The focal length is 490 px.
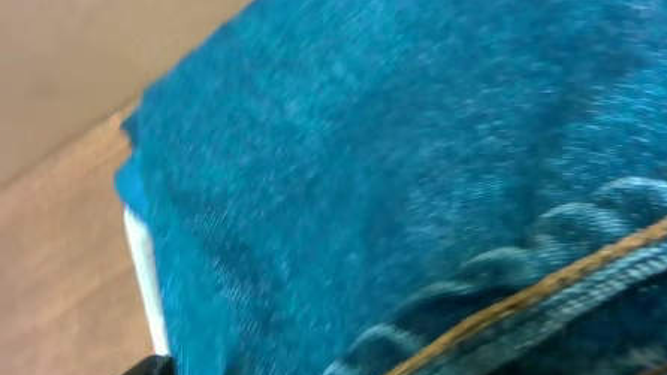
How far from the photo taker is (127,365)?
16.47 inches

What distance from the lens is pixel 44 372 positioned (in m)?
0.45

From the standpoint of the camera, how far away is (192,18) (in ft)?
1.48

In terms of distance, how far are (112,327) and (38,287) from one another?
117 mm

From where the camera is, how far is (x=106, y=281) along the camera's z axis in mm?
452

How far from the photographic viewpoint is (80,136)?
1.703ft

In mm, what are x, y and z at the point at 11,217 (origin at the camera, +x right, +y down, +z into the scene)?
(-364, 34, 532)

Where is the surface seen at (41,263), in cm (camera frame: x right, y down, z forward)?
(-30.6, 8.0, 49.3)

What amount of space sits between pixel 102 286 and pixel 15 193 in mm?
188

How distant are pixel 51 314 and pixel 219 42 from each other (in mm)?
346

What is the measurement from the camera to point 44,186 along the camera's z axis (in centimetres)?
52.3

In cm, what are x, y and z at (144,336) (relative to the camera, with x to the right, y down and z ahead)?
(-16.8, 13.2, 41.9)

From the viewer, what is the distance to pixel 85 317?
0.45 metres

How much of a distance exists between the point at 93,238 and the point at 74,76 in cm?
15.8

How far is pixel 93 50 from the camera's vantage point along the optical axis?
44.2 cm

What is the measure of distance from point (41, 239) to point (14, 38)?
0.21m

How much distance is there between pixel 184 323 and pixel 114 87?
332 millimetres

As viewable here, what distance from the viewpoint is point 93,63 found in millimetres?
455
